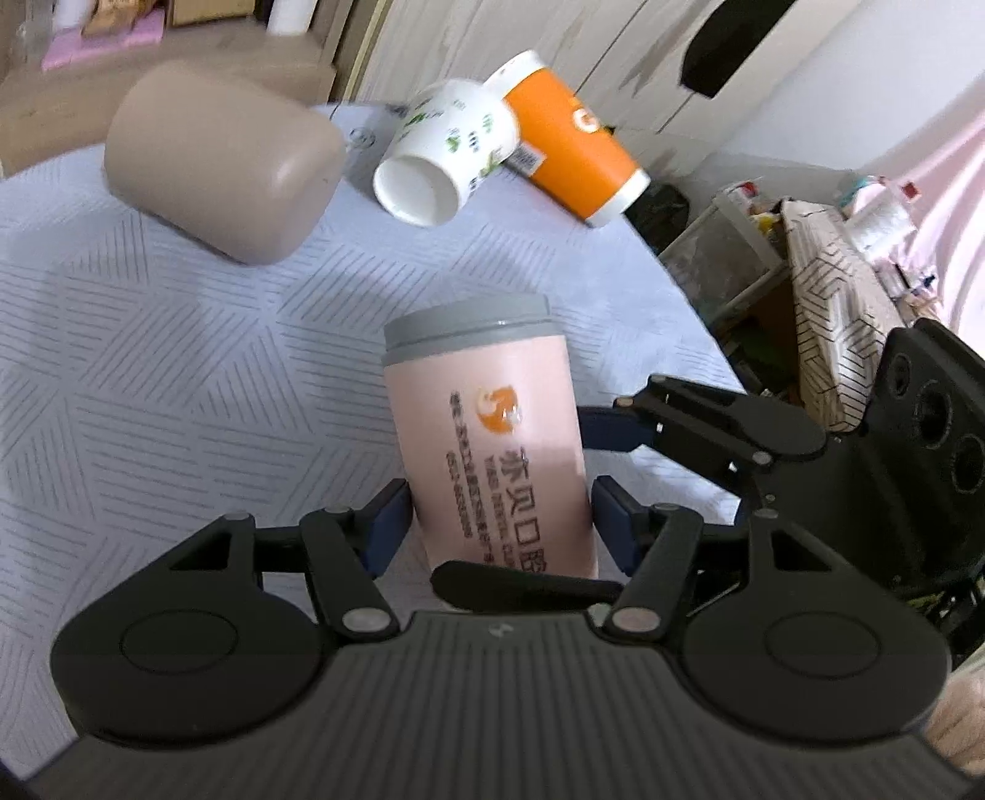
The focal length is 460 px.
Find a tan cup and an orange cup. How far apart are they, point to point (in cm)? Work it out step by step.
Tan cup: pixel (477, 376), depth ≈ 12.3 cm
Orange cup: pixel (566, 151), depth ≈ 29.4 cm
Offset in the image plane ≈ 16.8 cm
Depth offset = 29.4 − 12.3 = 17.1 cm
Total distance = √(offset in the image plane² + depth offset²) = √(16.8² + 17.1²) = 24.0 cm
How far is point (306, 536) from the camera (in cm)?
8.4
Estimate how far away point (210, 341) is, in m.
0.17
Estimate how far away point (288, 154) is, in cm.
15.1
